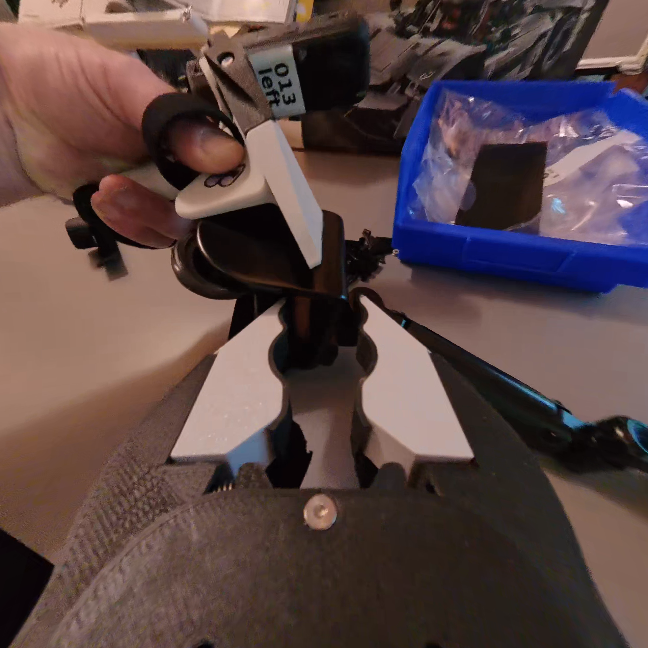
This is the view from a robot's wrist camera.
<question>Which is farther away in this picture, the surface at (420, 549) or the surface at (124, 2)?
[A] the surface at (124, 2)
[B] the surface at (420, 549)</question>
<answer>A</answer>
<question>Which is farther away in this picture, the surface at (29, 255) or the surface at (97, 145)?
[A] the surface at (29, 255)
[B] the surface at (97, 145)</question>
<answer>A</answer>
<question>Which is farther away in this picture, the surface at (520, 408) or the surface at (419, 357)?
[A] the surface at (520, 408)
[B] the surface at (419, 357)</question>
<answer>A</answer>
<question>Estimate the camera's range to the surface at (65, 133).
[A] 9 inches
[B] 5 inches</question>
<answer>B</answer>
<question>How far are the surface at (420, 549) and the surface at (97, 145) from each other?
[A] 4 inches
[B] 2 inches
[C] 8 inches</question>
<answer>C</answer>
